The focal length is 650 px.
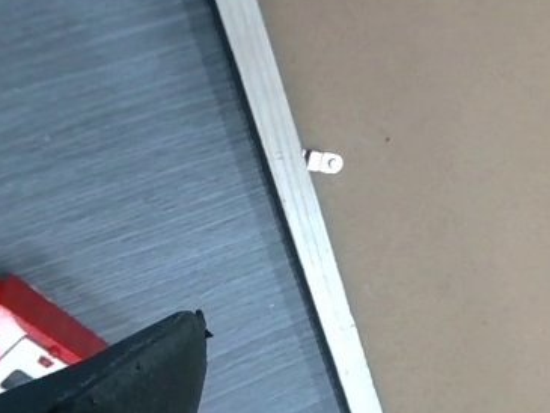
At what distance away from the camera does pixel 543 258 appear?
1.093ft

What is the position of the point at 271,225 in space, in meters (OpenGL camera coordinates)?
(0.000, -0.009, -0.297)

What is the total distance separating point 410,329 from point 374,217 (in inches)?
2.52

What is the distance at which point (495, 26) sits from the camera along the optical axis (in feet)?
0.967

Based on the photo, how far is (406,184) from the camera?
304mm

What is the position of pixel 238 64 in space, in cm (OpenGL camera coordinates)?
(-1.3, 5.5, -26.5)

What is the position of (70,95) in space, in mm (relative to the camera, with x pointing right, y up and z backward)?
(-75, 41, -268)

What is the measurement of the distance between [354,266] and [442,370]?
3.22 inches

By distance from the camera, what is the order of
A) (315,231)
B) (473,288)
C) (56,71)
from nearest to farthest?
(56,71) → (315,231) → (473,288)

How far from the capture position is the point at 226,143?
11.21 inches

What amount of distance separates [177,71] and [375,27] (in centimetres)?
8.5

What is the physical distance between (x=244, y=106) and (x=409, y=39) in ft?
0.258

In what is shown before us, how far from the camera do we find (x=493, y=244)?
0.324 m

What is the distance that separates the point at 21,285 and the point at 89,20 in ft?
0.345

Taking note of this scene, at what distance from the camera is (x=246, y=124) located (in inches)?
11.19

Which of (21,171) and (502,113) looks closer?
(21,171)

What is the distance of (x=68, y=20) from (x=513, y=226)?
0.723ft

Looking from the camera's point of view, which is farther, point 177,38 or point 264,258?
point 264,258

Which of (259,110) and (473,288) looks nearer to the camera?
(259,110)

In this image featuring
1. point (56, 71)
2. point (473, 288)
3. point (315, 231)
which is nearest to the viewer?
point (56, 71)

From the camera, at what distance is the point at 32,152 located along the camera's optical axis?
27.0cm

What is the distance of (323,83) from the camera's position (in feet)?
0.933

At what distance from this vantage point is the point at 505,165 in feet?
1.029
